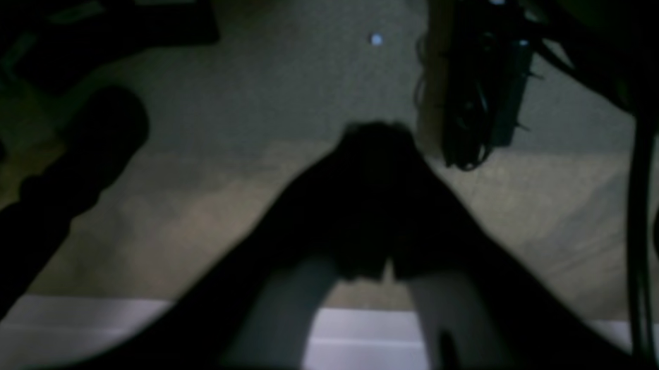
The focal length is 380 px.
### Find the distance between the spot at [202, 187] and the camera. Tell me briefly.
66.8 cm or so.

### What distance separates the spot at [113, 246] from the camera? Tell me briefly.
Its depth is about 79.9 cm.

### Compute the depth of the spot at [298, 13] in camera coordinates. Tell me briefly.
It's about 44.8 cm away.

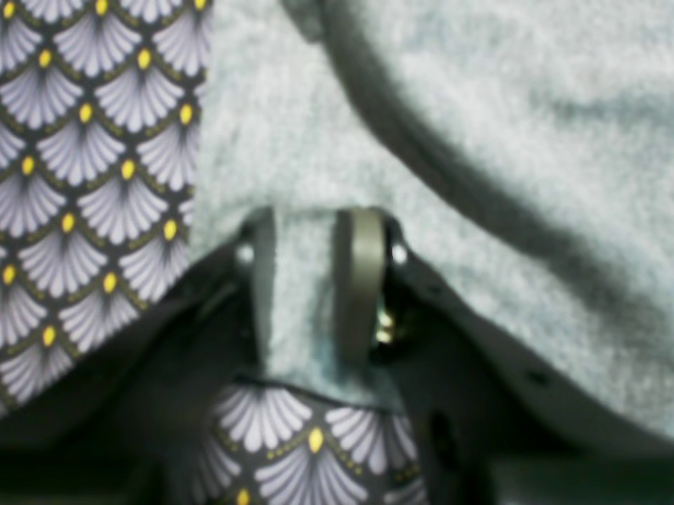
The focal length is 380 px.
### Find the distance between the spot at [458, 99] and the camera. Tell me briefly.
11.7 cm or so.

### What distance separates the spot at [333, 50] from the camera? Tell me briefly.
Its depth is about 12.3 cm.

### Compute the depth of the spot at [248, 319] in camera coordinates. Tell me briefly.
It's about 9.1 cm away.

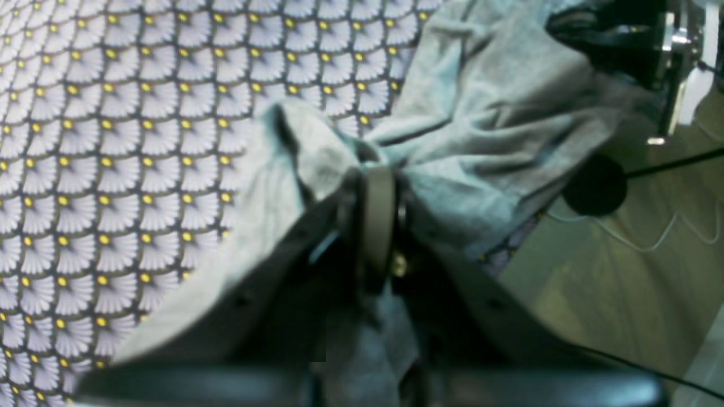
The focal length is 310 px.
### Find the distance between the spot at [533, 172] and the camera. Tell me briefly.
20.9 cm or so.

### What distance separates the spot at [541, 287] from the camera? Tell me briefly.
Its depth is about 94.5 cm.

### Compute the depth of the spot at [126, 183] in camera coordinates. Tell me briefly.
It's about 22.0 cm away.

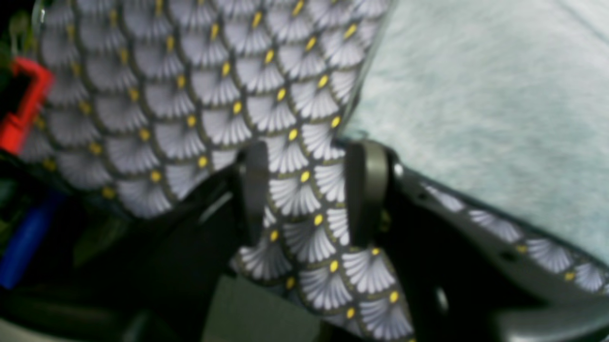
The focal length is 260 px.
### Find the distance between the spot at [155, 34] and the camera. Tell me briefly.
16.3 cm or so.

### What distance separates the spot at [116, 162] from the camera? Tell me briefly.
Its depth is about 15.3 cm.

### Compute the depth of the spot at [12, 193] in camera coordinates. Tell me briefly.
It's about 16.9 cm away.

